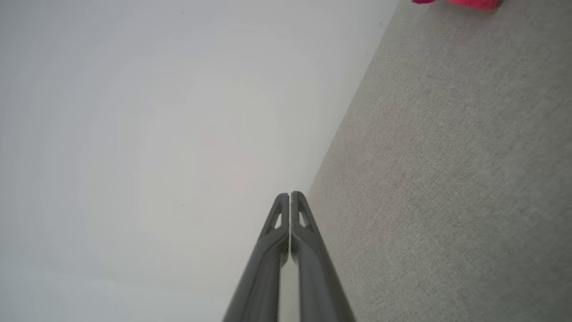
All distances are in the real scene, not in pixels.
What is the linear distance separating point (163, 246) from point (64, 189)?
0.307 metres

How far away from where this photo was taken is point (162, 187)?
60.4cm

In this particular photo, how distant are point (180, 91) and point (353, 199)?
0.434m

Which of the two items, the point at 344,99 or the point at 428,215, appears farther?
the point at 344,99

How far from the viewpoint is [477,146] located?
150 millimetres

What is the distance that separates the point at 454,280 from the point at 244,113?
0.482 meters

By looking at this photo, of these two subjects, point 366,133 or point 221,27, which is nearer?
point 366,133

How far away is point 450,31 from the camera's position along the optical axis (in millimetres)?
202

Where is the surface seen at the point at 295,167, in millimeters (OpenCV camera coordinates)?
(29, 24, 641)

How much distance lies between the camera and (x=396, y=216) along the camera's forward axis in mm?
205

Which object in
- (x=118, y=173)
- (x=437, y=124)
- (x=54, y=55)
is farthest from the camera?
(x=118, y=173)

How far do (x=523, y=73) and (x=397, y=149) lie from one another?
0.110m

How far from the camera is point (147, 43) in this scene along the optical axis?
17.29 inches

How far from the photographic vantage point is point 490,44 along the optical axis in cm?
15.9

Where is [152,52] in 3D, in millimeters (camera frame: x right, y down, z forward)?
(-273, -217, 449)

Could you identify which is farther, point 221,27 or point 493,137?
point 221,27

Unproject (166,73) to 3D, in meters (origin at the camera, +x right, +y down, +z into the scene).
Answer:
(-0.253, -0.182, 0.472)

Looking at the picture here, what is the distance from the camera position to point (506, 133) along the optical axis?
13.4 cm

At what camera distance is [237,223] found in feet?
2.332

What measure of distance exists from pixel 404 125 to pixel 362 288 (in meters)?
0.173

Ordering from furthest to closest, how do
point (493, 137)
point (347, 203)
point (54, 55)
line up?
point (54, 55)
point (347, 203)
point (493, 137)

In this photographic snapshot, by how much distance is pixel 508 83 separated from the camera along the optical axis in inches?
5.51

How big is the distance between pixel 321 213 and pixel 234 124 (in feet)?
1.023
